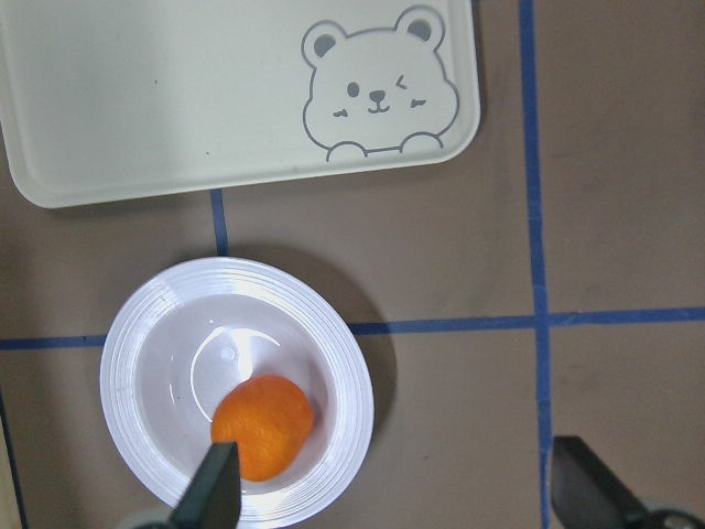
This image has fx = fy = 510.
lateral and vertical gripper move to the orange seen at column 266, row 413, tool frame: left by 74 millimetres and down by 62 millimetres
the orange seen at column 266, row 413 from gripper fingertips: 209 millimetres
